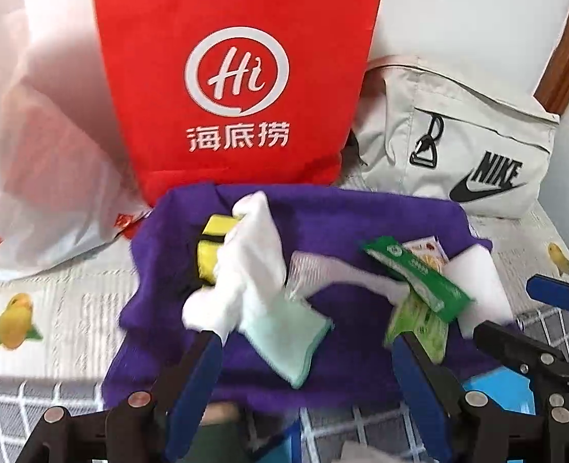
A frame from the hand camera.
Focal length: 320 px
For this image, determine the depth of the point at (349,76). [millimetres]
253 millimetres
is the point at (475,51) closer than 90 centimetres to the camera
yes
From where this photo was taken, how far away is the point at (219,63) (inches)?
8.9 inches
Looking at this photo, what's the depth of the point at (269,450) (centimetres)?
20.0 centimetres
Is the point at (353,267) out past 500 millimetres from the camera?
no
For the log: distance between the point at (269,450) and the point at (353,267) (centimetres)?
19.1 centimetres
